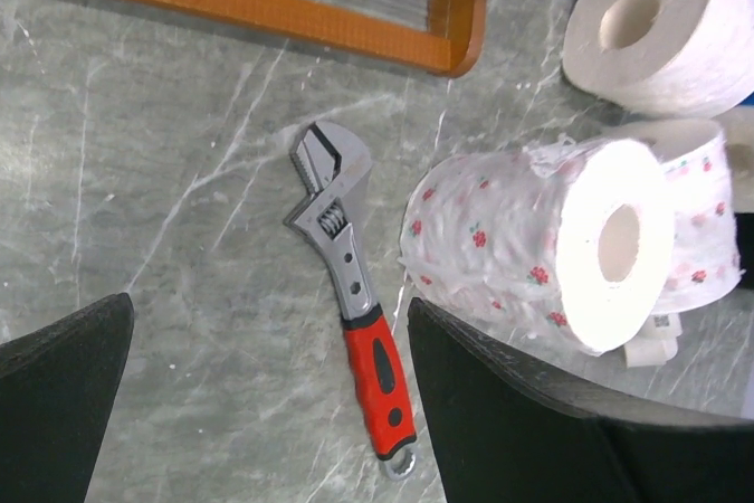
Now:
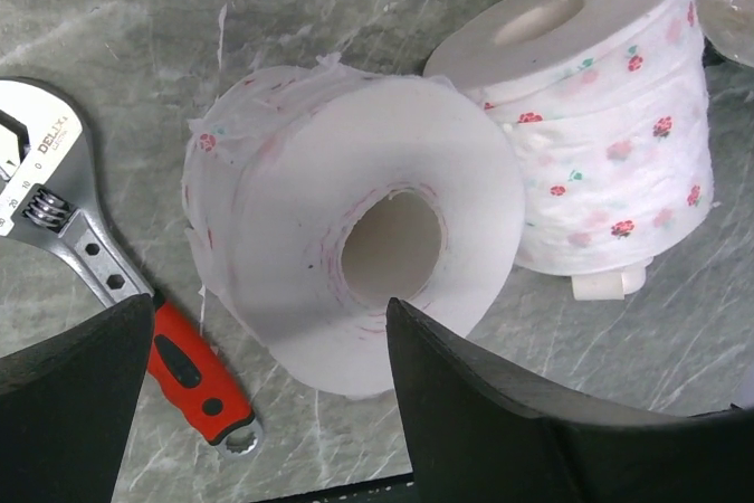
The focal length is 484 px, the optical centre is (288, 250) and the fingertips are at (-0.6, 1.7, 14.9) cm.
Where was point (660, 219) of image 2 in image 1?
[719, 273]
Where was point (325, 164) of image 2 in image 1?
[600, 179]
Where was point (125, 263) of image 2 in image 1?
[364, 274]
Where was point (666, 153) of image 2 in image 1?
[722, 226]
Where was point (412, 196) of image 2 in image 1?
[631, 210]
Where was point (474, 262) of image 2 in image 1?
[650, 265]
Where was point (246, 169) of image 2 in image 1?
[550, 179]
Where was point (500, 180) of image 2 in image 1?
[666, 213]
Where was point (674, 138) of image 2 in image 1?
[725, 217]
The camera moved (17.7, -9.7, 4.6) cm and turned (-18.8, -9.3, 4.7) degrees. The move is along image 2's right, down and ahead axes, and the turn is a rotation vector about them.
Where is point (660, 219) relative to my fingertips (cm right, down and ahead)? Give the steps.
Same point in image 1: (719, 273)
Lens distortion: small
With the camera's turn undone = (719, 273) rotated by (18.8, 9.3, -4.7) degrees = (912, 49)
Disparity in x = 912 - 660 = 252 px
Pixels from centre = 912 - 288 = 624 px
Depth = (focal length * move right - pixels from centre * move ahead) / disparity = (484 * 17.7 - 624 * 4.6) / 252 = (8566.8 - 2870.4) / 252 = 5696.4 / 252 = 22.6 cm
Right of the camera ~ 17.7 cm
Down from the camera ~ -1.4 cm
From the fingertips = (right, down, depth) - fingertips = (17.7, -1.4, 22.6) - (-0.6, 1.7, 14.9) = (18.3, -3.1, 7.7) cm
Is that point where the fingertips would close? no
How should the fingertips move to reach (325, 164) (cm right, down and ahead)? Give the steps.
Same point in image 1: (600, 179)
Lens distortion: small
With the camera's turn undone = (600, 179) rotated by (18.8, 9.3, -4.7) degrees = (764, -62)
Disparity in x = 764 - 325 = 439 px
Pixels from centre = 764 - 288 = 476 px
Depth = (focal length * move right - pixels from centre * move ahead) / disparity = (484 * 17.7 - 476 * 4.6) / 439 = (8566.8 - 2189.6) / 439 = 6377.2 / 439 = 14.5 cm
Right of the camera = (x - centre x) * depth / focal length = (325 - 288) * 14.5 / 484 = 1.1 cm
Down from the camera = (y - centre y) * depth / focal length = (164 - 250) * 14.5 / 484 = -2.6 cm
From the fingertips = (right, down, depth) - fingertips = (1.1, -2.6, 14.5) - (-0.6, 1.7, 14.9) = (1.7, -4.3, -0.4) cm
Is that point where the fingertips would close? no
